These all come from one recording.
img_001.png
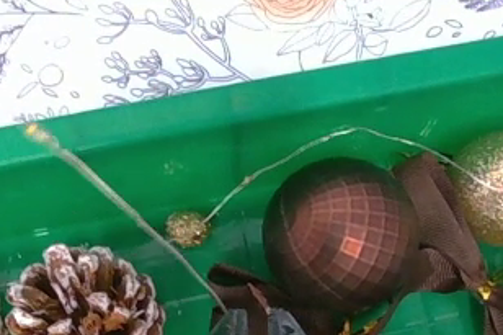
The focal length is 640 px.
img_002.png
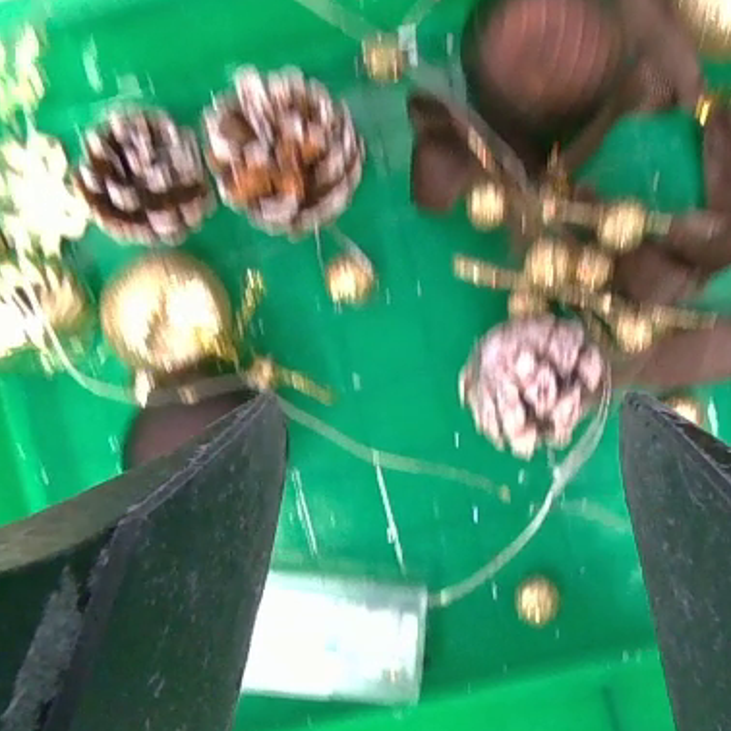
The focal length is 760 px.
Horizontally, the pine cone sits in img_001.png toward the left.
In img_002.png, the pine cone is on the right.
